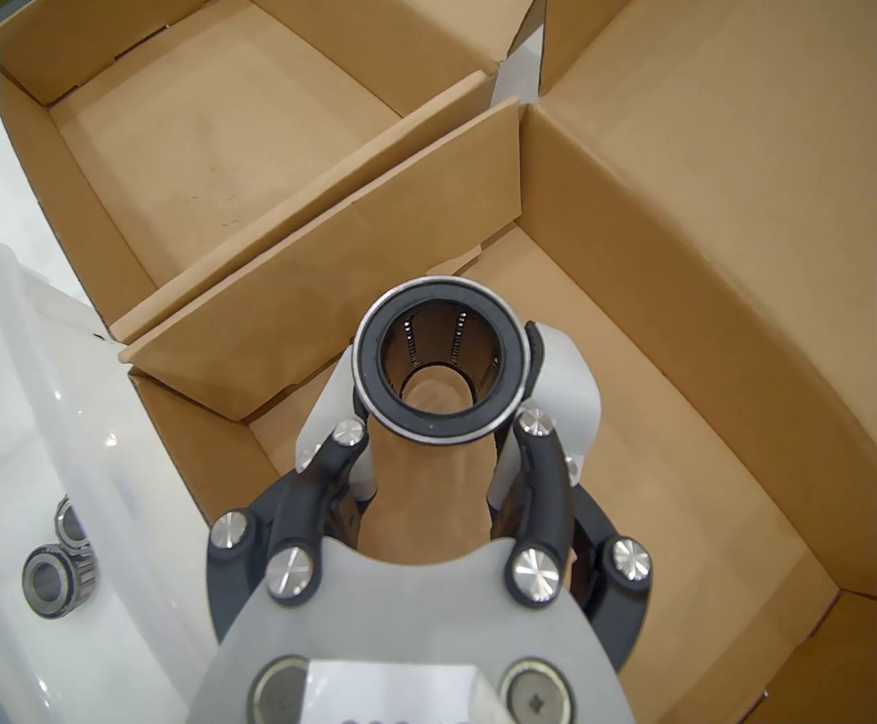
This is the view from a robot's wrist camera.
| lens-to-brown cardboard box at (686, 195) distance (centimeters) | 11.8 |
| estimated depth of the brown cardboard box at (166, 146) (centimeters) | 22.5 |
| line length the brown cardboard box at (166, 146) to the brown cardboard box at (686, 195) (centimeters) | 31.9 |
